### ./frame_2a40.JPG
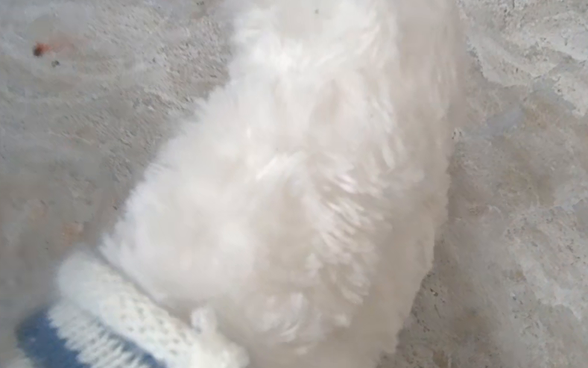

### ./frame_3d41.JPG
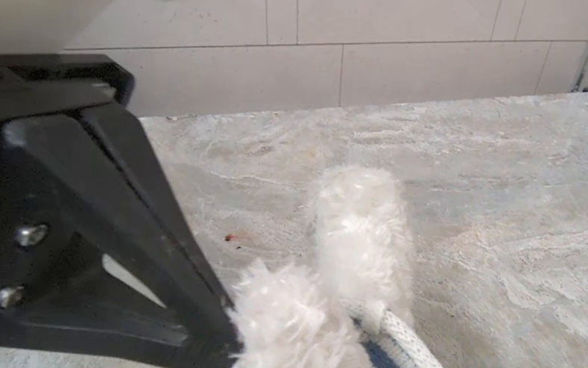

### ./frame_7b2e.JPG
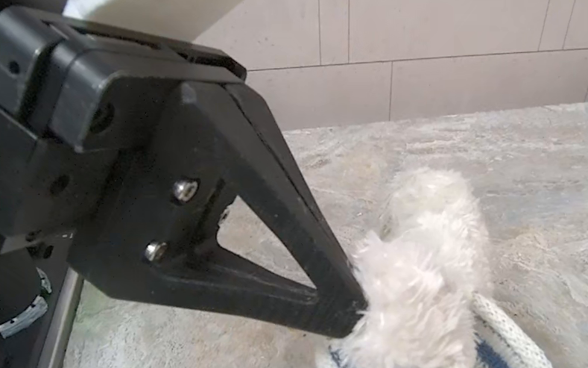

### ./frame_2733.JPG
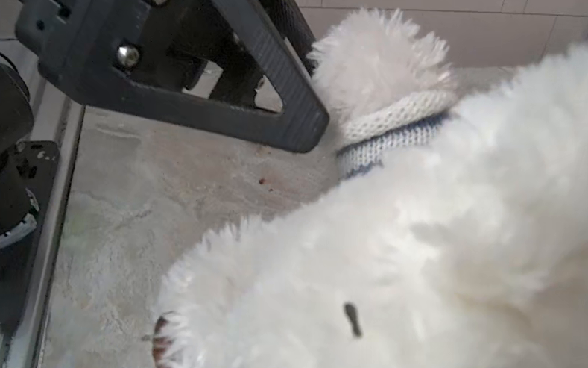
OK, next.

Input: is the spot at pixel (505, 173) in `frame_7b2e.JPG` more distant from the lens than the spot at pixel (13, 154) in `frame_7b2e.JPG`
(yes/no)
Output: yes
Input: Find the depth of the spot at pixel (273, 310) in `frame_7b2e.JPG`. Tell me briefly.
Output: The spot at pixel (273, 310) in `frame_7b2e.JPG` sits 155mm from the camera.
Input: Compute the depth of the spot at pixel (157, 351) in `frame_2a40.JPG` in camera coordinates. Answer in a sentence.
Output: The picture puts the spot at pixel (157, 351) in `frame_2a40.JPG` at a depth of 94mm.
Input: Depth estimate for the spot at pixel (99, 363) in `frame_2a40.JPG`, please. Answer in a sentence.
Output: The picture puts the spot at pixel (99, 363) in `frame_2a40.JPG` at a depth of 97mm.
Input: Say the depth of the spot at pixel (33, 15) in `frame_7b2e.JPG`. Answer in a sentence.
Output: The camera is separated from the spot at pixel (33, 15) in `frame_7b2e.JPG` by 126mm.
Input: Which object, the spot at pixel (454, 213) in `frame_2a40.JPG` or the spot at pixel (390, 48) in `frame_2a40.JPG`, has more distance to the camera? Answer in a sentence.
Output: Of the pair the spot at pixel (454, 213) in `frame_2a40.JPG` and the spot at pixel (390, 48) in `frame_2a40.JPG`, the one farther out is the spot at pixel (454, 213) in `frame_2a40.JPG`.
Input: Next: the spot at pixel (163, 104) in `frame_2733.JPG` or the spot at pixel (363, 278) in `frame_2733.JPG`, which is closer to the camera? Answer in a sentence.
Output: Between the spot at pixel (163, 104) in `frame_2733.JPG` and the spot at pixel (363, 278) in `frame_2733.JPG`, the lens is nearest to the spot at pixel (363, 278) in `frame_2733.JPG`.
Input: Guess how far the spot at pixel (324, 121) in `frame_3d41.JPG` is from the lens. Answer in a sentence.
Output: The range from the camera to the spot at pixel (324, 121) in `frame_3d41.JPG` is 601mm.
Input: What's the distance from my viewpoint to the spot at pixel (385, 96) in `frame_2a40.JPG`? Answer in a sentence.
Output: The picture puts the spot at pixel (385, 96) in `frame_2a40.JPG` at a depth of 117mm.
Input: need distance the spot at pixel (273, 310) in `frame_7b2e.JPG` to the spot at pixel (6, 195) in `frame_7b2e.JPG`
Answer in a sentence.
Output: The distance from the spot at pixel (273, 310) in `frame_7b2e.JPG` to the spot at pixel (6, 195) in `frame_7b2e.JPG` is 75mm.
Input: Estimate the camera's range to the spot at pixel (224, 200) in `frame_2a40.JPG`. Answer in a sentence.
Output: Seen from the camera, the spot at pixel (224, 200) in `frame_2a40.JPG` lies at a depth of 114mm.
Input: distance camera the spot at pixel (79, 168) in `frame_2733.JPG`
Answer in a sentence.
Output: By my estimate, the spot at pixel (79, 168) in `frame_2733.JPG` is 530mm from the camera.
